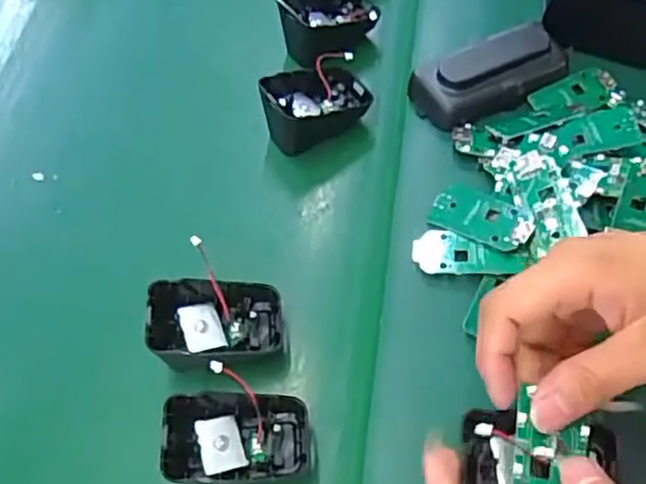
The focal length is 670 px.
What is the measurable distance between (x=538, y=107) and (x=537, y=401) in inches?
9.65

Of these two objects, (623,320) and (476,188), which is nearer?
(623,320)

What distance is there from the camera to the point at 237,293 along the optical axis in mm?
377

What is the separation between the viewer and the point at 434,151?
17.76 inches

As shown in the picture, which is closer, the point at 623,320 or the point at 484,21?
the point at 623,320

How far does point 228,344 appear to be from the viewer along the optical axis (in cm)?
36.8

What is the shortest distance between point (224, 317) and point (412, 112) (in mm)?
197

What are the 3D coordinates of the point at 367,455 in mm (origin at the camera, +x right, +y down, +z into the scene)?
(25, 115, 353)

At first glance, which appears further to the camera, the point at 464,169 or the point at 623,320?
the point at 464,169

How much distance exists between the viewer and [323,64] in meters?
0.47

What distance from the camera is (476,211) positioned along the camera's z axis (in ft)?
1.30

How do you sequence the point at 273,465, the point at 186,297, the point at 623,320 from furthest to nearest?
the point at 186,297
the point at 273,465
the point at 623,320

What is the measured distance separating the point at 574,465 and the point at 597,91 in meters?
0.29

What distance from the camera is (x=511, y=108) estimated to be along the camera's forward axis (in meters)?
0.45

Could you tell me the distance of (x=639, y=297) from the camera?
258 mm

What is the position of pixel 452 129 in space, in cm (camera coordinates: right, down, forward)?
(8.7, -7.3, 44.5)

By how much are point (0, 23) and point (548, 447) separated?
0.50 m

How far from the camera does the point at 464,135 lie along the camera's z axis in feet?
1.43

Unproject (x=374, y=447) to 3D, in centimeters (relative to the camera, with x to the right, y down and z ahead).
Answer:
(2.9, 11.1, 35.4)

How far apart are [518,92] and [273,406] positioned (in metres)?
0.26

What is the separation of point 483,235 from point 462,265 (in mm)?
22

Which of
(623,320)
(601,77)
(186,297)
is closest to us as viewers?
(623,320)

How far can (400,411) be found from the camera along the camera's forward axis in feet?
1.18
